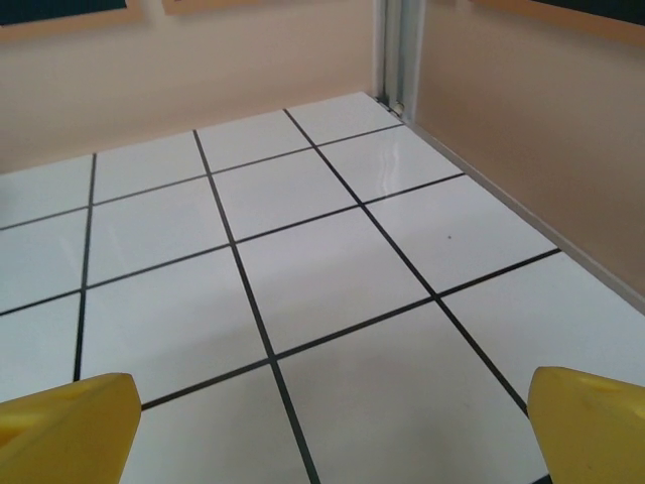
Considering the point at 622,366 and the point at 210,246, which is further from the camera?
the point at 210,246

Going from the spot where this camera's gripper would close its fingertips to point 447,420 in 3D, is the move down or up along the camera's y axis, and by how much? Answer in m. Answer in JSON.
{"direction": "down", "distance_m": 0.045}

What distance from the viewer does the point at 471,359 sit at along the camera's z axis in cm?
20.3

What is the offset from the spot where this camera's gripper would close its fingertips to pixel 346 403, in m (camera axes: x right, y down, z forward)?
(0.009, 0.041, 0.097)

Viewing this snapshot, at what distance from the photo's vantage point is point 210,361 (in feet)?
0.695

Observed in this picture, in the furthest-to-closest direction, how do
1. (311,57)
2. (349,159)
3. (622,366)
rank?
(311,57) → (349,159) → (622,366)

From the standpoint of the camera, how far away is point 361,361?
0.675 ft

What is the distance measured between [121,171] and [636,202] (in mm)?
409

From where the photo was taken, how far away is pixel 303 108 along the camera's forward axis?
0.439 metres

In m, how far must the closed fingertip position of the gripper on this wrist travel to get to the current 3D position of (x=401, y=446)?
0.102

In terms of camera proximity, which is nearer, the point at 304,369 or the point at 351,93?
the point at 304,369

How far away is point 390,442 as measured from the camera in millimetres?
175

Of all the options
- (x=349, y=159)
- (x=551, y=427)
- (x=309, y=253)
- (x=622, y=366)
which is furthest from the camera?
(x=349, y=159)

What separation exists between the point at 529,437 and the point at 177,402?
0.164 metres

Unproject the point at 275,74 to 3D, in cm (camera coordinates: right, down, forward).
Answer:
(-5.1, -19.0, 43.7)

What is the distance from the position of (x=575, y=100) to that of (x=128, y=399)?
33.3 cm

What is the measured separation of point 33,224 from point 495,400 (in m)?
0.349

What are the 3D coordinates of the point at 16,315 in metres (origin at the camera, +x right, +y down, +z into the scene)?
(-0.190, 0.043, 0.245)

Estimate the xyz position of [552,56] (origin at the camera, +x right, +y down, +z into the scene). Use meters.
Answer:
(0.173, -0.142, 0.296)

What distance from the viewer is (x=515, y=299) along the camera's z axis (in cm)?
22.8

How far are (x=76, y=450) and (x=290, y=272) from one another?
7.34 inches

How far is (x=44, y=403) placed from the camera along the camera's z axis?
0.076 meters

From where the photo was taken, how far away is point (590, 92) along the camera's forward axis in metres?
0.276

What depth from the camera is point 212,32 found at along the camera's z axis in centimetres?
39.5

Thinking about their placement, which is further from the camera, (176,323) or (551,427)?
(176,323)

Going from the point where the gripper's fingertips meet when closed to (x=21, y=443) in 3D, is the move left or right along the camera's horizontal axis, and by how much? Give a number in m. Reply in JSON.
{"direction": "left", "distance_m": 0.050}

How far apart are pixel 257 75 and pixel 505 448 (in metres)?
0.406
